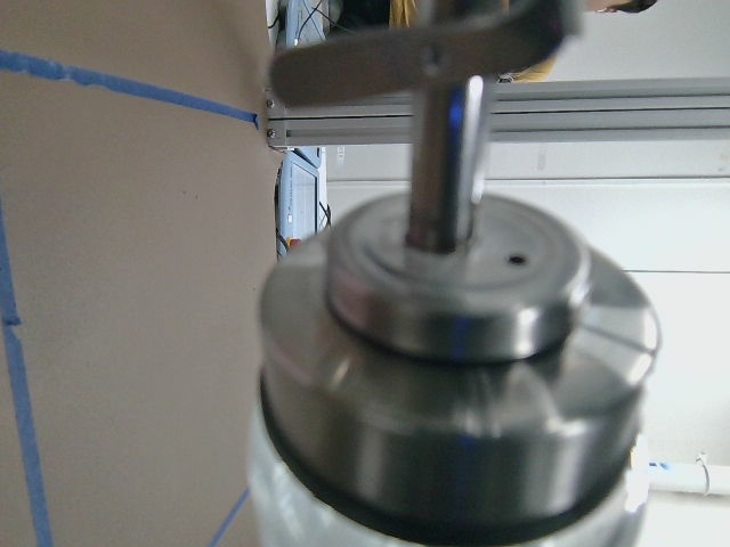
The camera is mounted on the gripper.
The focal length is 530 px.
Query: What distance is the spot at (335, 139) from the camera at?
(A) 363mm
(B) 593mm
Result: B
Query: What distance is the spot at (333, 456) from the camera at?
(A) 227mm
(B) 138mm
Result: B
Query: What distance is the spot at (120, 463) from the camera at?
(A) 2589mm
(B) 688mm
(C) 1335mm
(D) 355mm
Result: D
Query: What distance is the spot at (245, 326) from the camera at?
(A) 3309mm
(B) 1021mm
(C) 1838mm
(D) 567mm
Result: D
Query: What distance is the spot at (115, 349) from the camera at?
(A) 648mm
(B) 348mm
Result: B
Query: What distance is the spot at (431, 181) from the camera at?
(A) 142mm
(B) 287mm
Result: A
